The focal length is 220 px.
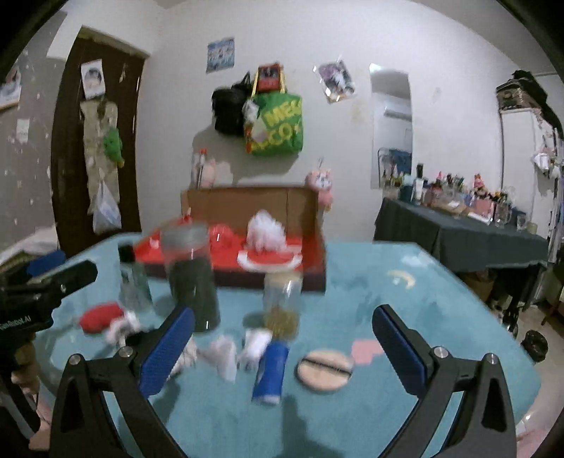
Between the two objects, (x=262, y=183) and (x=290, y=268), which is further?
(x=262, y=183)

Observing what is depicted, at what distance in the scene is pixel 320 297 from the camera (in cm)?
32.3

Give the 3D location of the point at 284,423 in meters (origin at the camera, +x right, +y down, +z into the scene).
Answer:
(0.001, 0.151, 0.136)

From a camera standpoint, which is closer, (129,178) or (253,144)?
(253,144)

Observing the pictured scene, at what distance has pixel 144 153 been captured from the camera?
1.314 meters

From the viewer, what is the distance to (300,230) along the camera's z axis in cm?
55.9

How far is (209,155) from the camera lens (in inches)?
50.81

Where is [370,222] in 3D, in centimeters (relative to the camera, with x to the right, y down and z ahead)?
(58.2, -14.8, 134.5)

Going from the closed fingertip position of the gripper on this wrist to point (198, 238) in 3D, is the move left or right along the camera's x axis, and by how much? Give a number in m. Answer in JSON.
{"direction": "left", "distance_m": 0.087}

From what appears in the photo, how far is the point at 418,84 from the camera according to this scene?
3.134ft

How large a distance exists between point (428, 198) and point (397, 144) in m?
0.402

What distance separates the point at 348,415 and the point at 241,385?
4.09 inches

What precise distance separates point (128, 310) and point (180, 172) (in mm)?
1335

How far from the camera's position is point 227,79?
109.2 cm

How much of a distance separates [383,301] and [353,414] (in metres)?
0.201

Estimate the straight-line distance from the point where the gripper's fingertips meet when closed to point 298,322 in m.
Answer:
0.121

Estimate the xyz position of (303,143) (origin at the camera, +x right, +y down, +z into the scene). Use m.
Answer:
(0.129, -0.619, 1.216)

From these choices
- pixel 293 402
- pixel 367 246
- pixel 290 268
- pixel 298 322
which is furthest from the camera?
pixel 367 246

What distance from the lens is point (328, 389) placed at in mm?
162

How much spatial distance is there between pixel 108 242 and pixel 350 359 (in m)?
0.735

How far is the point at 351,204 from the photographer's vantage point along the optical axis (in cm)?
131.8

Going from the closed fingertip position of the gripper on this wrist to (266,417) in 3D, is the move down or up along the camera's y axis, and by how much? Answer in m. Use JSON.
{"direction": "down", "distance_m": 0.112}

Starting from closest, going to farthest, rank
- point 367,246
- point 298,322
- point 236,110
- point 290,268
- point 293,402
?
point 293,402 → point 298,322 → point 290,268 → point 367,246 → point 236,110

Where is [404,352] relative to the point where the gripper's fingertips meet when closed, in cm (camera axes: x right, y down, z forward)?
(4.9, 0.8, -6.0)

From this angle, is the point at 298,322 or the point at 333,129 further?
the point at 333,129

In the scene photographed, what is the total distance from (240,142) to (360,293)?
123.3 centimetres

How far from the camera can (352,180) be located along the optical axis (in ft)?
4.148
